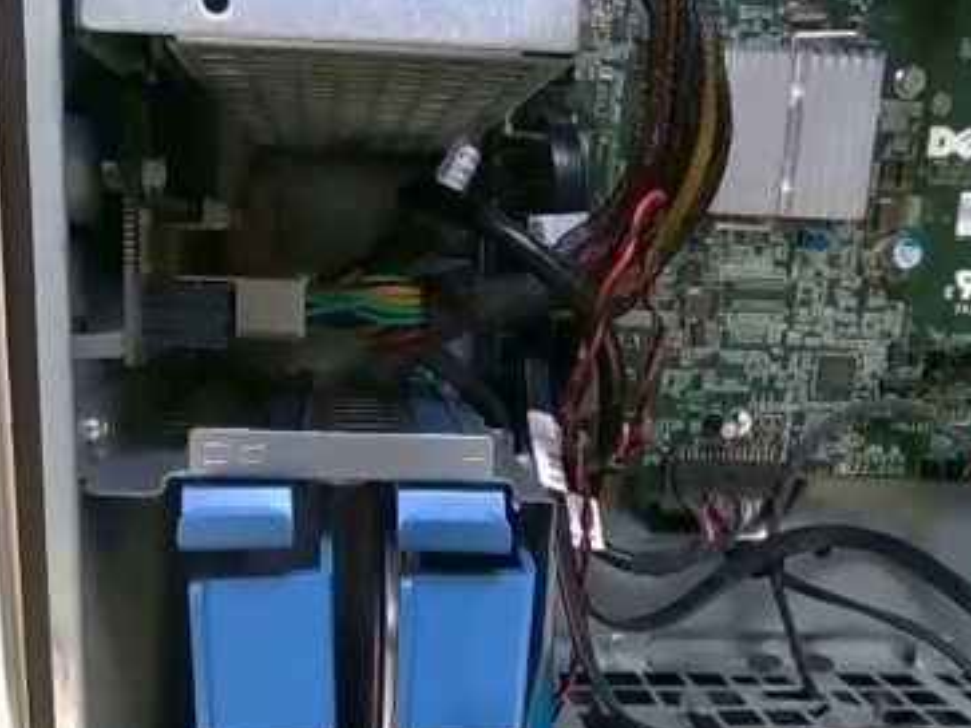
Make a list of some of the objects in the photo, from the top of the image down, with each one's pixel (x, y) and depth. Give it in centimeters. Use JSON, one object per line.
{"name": "silver heat sink", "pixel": [806, 113], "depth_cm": 27.0}
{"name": "white cable connector", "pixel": [461, 164], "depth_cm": 24.2}
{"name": "white cable connector", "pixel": [547, 228], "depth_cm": 24.6}
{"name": "multicolored wire bundle", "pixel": [367, 301], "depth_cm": 21.7}
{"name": "black flat cable", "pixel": [517, 301], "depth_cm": 23.0}
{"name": "black flat cable", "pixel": [432, 357], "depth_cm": 23.5}
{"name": "black flat cable", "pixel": [662, 560], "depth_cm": 29.9}

